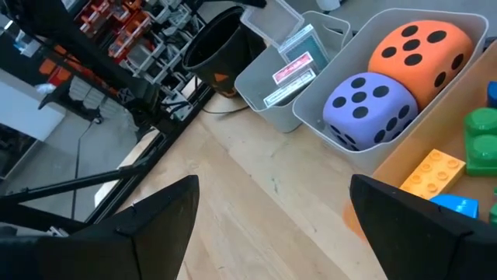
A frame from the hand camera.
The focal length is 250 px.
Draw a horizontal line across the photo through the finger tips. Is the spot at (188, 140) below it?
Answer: no
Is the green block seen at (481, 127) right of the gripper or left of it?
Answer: right
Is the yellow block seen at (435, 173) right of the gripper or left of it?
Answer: right
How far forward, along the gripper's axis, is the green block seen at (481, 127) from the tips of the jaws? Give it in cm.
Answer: 13.5
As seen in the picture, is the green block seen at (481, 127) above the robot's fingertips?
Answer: yes
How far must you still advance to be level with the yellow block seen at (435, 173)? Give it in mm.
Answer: 135
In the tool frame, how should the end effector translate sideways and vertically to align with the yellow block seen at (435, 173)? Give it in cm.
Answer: right: 18.1, down: 6.5
